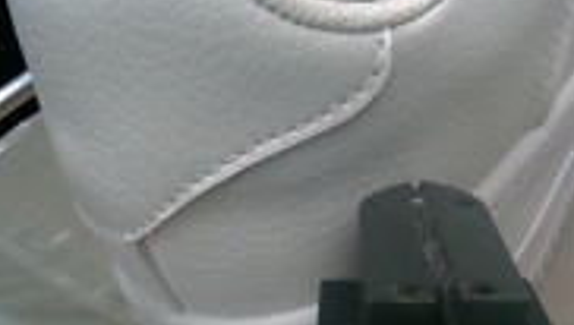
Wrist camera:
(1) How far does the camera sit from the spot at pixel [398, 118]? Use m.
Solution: 0.100 m
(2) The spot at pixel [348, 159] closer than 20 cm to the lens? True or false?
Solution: true
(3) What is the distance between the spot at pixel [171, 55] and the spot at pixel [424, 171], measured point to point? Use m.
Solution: 0.036 m
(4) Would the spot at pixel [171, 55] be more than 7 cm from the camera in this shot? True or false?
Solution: true
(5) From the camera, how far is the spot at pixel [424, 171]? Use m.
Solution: 0.089 m
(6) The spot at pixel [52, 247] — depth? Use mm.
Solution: 207 mm
